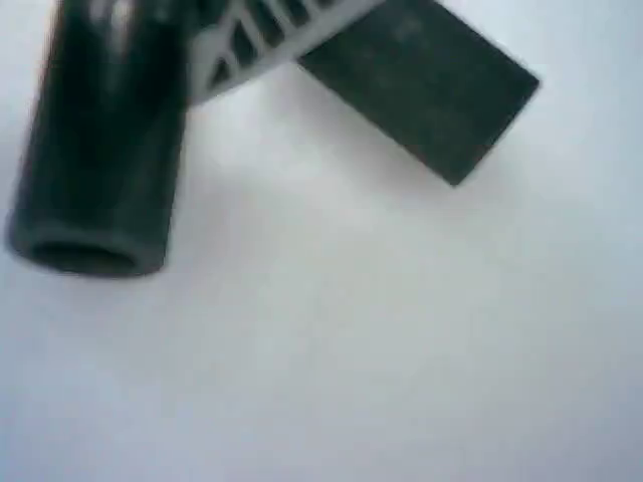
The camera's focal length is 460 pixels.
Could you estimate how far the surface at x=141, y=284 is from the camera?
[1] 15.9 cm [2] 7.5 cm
1
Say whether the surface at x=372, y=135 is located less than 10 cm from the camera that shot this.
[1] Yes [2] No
2
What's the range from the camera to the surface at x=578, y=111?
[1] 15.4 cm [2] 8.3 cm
1
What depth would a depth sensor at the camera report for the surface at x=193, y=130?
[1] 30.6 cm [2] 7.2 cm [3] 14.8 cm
3
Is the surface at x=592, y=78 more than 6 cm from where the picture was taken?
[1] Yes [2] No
1
